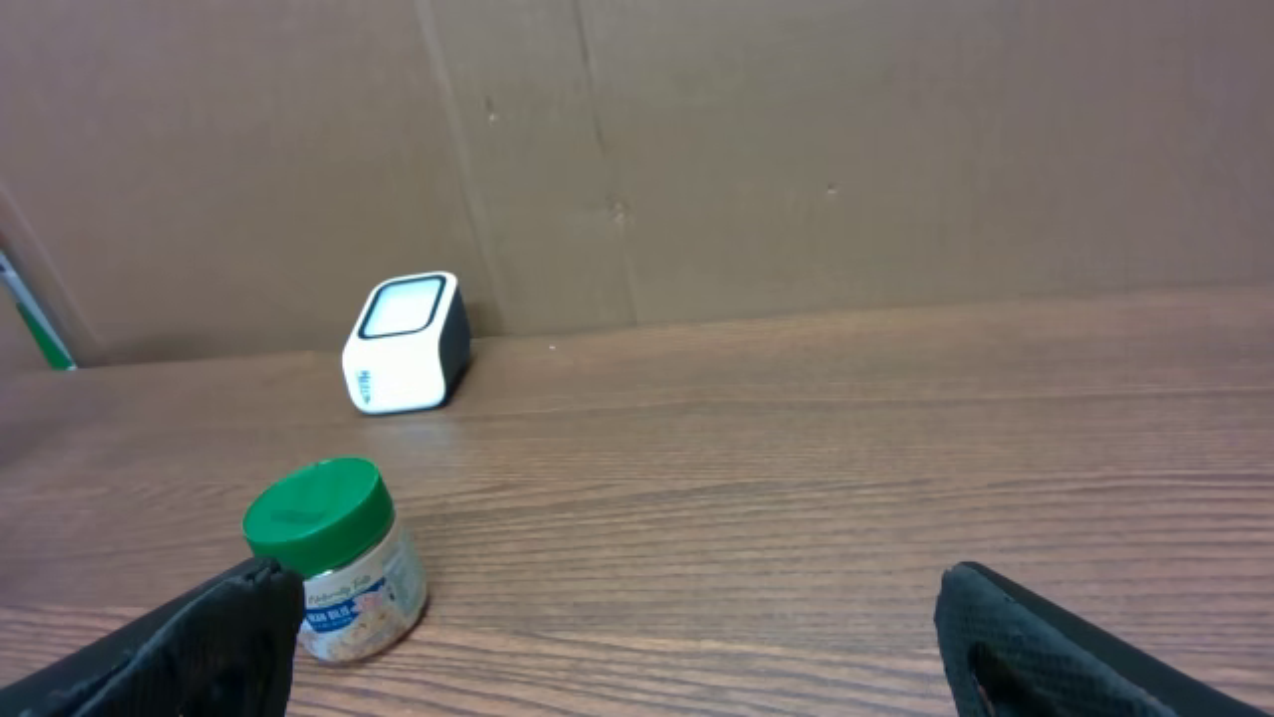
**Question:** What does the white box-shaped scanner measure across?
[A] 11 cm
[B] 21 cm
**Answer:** A

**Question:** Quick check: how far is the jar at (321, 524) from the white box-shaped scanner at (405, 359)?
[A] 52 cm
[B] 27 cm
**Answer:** B

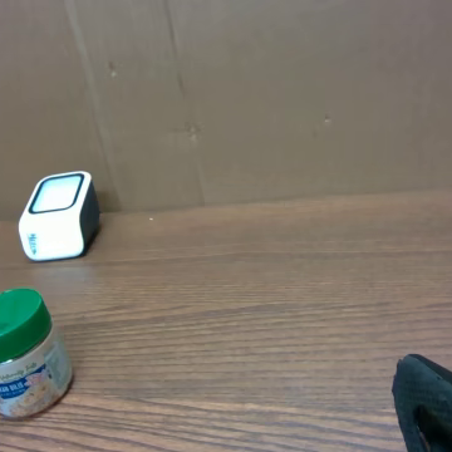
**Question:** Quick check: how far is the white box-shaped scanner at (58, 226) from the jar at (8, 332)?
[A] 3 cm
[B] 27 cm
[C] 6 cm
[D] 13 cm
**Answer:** B

